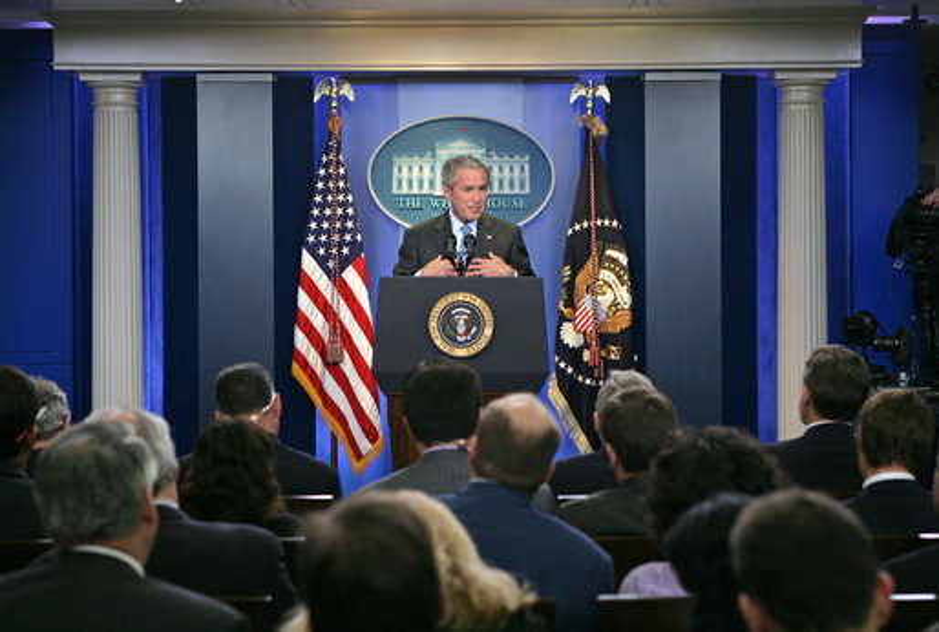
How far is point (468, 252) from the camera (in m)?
5.934
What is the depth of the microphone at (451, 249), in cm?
610.2
